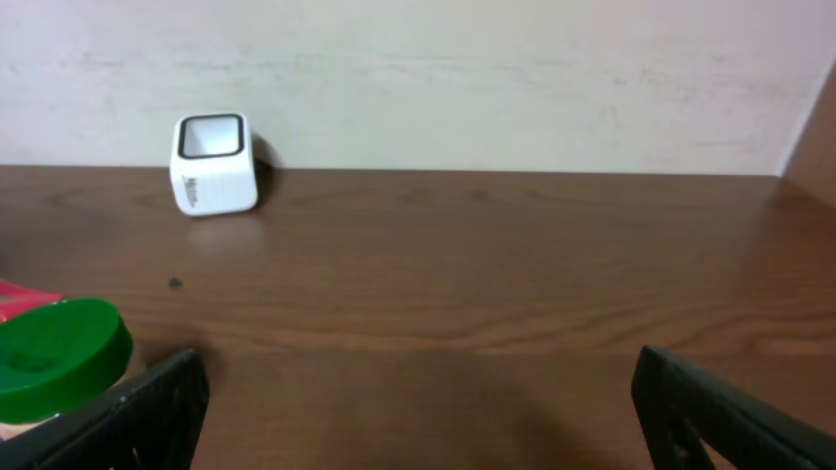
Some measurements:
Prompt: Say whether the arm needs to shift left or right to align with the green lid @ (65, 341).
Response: left

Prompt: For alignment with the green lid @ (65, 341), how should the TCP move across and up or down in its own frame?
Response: left 17.5 cm, then down 6.5 cm

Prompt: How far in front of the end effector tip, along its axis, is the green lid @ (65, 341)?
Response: around 9.5 cm

